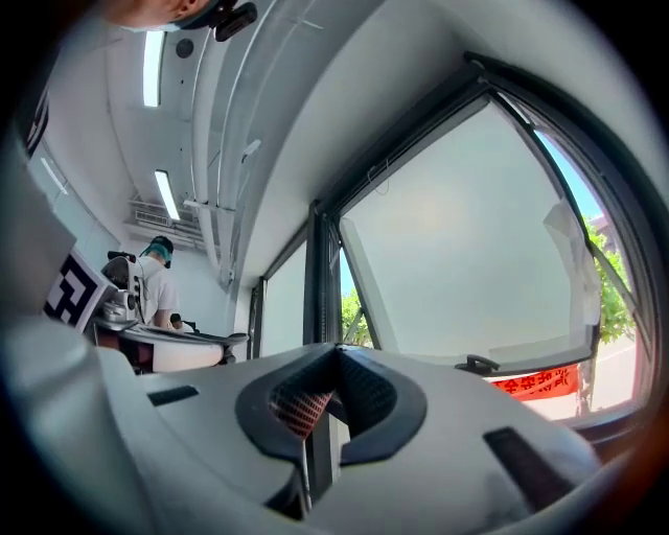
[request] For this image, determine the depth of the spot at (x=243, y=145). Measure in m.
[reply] It's 0.651 m away.
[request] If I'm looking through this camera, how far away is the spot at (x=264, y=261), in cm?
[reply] Roughly 159.7 cm from the viewpoint.
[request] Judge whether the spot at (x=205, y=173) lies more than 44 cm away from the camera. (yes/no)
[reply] yes
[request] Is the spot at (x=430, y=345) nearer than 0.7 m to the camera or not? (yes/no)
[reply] yes
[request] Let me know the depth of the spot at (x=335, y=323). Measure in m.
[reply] Close to 0.614 m.
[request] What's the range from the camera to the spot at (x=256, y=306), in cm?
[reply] About 206.3 cm from the camera.
